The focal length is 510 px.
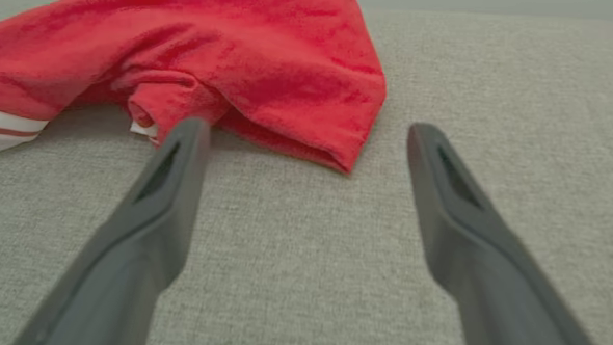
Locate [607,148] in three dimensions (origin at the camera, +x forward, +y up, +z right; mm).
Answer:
(247, 12, 148)

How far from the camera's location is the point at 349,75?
0.786 ft

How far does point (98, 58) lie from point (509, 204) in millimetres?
190

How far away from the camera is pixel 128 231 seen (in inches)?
3.13

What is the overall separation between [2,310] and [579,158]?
9.89 inches

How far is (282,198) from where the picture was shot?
0.734ft

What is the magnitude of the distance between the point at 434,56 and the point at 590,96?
9.3 cm

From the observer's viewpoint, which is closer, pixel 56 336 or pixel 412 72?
pixel 56 336

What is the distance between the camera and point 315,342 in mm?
177

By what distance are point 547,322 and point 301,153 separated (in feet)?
0.591

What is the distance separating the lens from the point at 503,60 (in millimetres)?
315

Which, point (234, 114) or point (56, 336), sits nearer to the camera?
point (56, 336)

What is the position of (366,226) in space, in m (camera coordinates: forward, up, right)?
(0.211, -0.021, 0.024)

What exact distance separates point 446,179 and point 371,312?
0.104m

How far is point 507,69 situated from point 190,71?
0.655 ft

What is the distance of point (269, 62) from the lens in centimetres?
21.8

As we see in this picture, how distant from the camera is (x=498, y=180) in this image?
0.753 ft

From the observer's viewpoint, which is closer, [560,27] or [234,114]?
[234,114]

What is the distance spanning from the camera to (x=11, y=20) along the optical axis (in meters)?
0.236

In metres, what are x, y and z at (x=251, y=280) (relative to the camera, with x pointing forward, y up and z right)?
(0.194, -0.039, -0.020)

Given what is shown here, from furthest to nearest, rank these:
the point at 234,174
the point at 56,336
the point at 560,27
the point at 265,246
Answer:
the point at 560,27, the point at 234,174, the point at 265,246, the point at 56,336

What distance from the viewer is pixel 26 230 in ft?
0.704

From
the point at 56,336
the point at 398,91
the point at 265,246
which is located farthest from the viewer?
the point at 398,91
